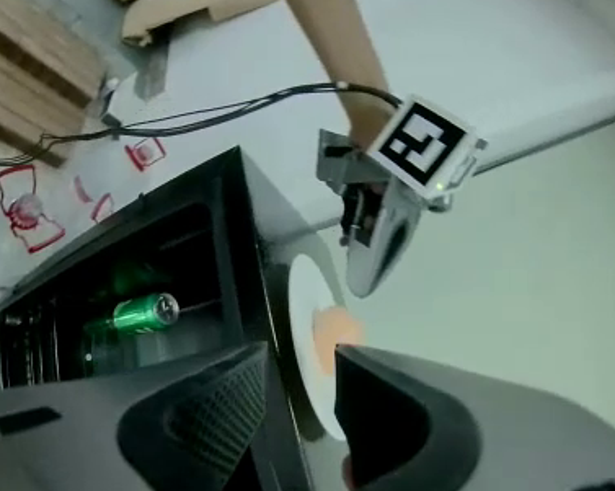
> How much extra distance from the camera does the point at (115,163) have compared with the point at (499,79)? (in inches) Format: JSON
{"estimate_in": 9.2}
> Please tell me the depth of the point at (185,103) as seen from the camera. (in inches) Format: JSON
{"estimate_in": 41.7}
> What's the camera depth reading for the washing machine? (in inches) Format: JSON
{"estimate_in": null}
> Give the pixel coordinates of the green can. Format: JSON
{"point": [144, 317]}
